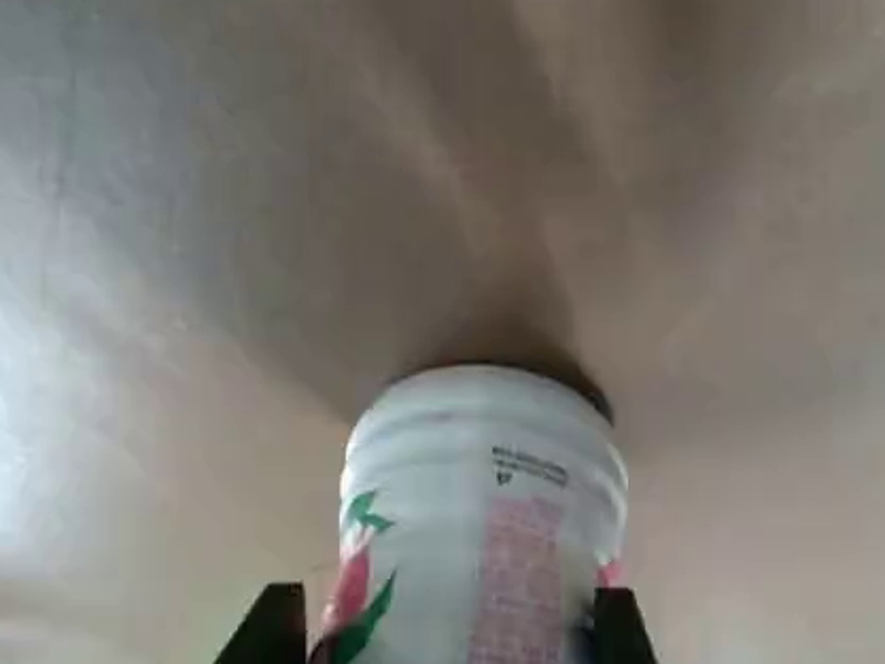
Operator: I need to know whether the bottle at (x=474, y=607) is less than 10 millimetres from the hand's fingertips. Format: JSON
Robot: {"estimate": false}
